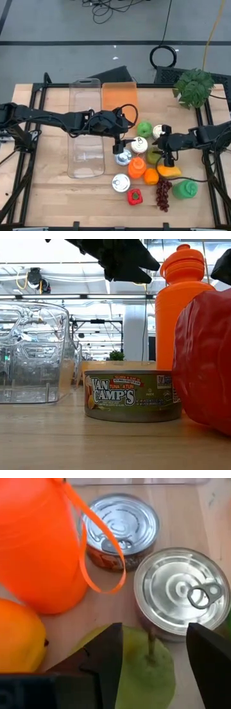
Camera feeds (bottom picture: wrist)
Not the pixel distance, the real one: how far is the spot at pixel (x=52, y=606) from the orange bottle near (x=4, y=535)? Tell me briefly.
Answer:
Best guess: 0.09m.
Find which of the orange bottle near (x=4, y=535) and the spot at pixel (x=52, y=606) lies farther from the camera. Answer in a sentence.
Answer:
It's the spot at pixel (x=52, y=606).
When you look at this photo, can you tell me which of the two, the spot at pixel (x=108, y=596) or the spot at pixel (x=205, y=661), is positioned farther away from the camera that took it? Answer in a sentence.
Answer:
It's the spot at pixel (x=108, y=596).
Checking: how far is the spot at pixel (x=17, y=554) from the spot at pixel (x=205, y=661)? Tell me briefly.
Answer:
Looks like 0.11m.
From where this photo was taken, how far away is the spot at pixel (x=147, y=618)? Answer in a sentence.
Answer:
It's 0.16m away.
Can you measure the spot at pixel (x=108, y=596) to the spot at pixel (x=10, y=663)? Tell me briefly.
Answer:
About 0.11m.
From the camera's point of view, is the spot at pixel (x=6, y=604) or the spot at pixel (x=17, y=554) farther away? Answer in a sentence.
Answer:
The spot at pixel (x=6, y=604) is deeper.
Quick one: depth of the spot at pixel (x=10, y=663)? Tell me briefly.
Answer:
Depth: 0.14m.
